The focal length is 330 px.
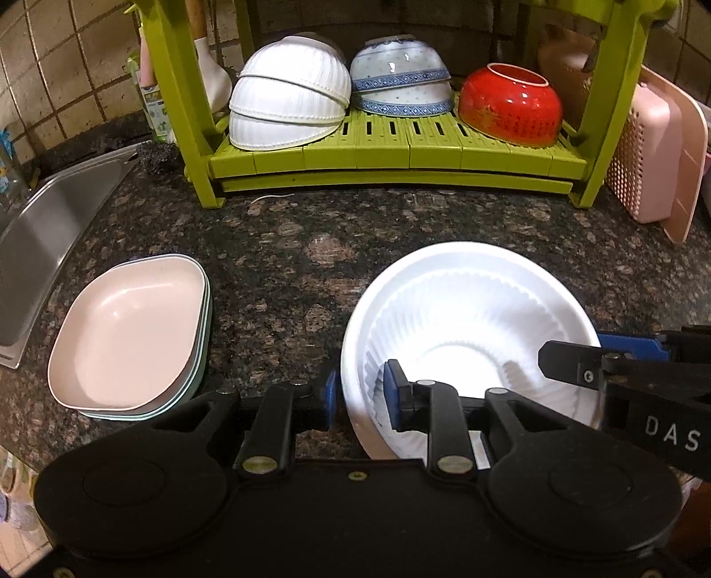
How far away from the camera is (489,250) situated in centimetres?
17.0

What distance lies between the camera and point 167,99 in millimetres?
218

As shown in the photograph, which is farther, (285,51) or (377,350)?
(285,51)

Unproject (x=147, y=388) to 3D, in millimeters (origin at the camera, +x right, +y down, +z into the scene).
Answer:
(-153, 72, 197)

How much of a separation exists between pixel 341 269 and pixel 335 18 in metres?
0.43

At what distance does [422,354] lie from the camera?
0.18m

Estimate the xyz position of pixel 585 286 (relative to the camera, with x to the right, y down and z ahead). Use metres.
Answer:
(0.199, -0.002, 0.244)

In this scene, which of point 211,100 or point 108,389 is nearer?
point 108,389

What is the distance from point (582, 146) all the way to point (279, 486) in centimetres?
39.5

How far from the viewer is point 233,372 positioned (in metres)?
0.21

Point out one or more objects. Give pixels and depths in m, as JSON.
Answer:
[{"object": "rack", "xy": [391, 156], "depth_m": 0.288}]

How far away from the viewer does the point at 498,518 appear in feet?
0.14

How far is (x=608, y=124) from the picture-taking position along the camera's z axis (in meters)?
0.22

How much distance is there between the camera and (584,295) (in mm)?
239

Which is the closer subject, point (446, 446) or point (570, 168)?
point (446, 446)

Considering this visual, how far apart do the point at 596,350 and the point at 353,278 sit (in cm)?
18.3

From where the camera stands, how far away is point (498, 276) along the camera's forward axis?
0.17m

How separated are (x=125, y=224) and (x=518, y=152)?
0.45 meters
